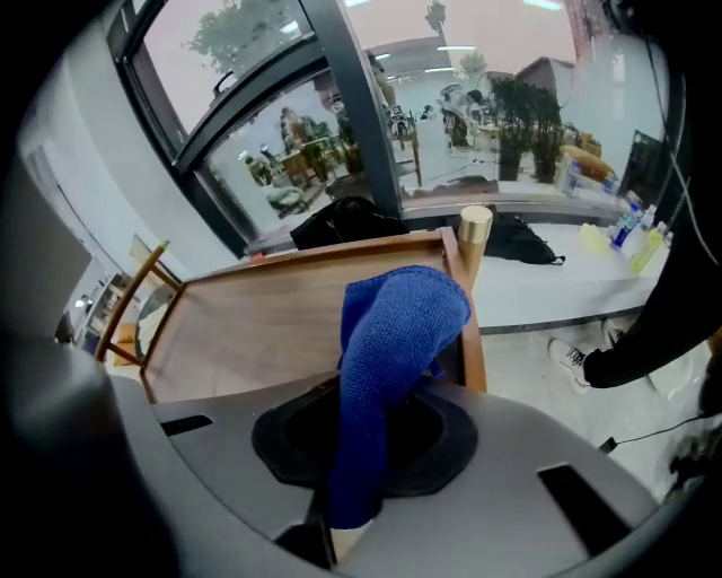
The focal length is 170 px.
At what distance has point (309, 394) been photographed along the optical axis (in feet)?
0.233

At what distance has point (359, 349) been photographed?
0.070 m

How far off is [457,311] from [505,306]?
531 mm

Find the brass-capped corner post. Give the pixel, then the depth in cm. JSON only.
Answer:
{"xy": [474, 229], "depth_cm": 11.8}

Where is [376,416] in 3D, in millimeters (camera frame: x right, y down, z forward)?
(3, 56, 64)

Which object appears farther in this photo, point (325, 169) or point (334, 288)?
point (325, 169)

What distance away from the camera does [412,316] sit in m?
0.069

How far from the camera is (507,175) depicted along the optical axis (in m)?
0.484

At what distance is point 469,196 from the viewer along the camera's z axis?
0.562 metres

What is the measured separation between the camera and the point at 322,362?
12.9cm

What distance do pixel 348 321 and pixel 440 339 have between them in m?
0.062

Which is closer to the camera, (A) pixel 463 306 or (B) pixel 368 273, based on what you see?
(A) pixel 463 306

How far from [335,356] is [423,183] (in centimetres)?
69.0

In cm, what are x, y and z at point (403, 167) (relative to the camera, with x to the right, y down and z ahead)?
(11.6, -40.9, 50.9)

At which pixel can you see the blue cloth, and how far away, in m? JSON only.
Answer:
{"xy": [395, 340], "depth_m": 0.066}

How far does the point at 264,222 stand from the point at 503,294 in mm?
1366

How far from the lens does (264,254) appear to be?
2.899 ft

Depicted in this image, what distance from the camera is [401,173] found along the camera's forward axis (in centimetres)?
52.2

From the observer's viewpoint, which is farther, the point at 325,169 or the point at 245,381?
the point at 325,169
